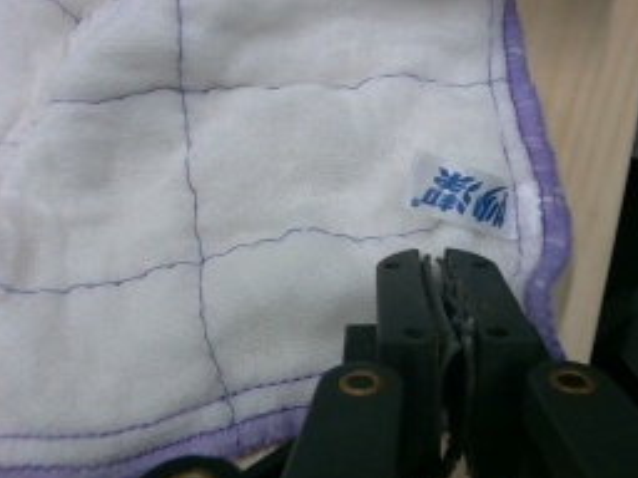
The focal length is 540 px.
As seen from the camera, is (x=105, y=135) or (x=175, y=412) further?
(x=105, y=135)

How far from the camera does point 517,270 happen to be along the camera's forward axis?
106 millimetres

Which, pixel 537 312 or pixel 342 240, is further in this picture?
pixel 342 240

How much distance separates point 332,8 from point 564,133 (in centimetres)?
7.6

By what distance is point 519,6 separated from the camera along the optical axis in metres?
0.154

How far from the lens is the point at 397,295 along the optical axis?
87 millimetres

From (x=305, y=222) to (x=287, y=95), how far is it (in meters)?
0.037

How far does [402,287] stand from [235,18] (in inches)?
4.10

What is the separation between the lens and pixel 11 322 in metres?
0.129

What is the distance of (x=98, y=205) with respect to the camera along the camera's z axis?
0.141 m

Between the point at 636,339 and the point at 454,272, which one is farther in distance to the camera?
the point at 636,339

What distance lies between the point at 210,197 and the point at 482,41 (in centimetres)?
8.6

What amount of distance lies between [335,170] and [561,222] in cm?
5.6

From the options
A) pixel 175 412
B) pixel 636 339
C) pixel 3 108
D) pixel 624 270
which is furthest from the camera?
pixel 624 270

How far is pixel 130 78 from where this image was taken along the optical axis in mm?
154

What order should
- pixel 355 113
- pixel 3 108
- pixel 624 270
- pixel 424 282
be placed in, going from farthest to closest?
pixel 624 270 > pixel 3 108 > pixel 355 113 > pixel 424 282

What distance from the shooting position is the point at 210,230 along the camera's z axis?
133mm

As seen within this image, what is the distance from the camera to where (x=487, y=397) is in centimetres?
7.3

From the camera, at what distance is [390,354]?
0.247 ft

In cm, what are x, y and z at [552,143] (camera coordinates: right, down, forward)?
(5.9, -2.4, 13.1)

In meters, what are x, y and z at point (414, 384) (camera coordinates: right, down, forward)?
(0.014, 0.021, 0.075)

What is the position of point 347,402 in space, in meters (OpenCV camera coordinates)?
(0.004, 0.020, 0.066)
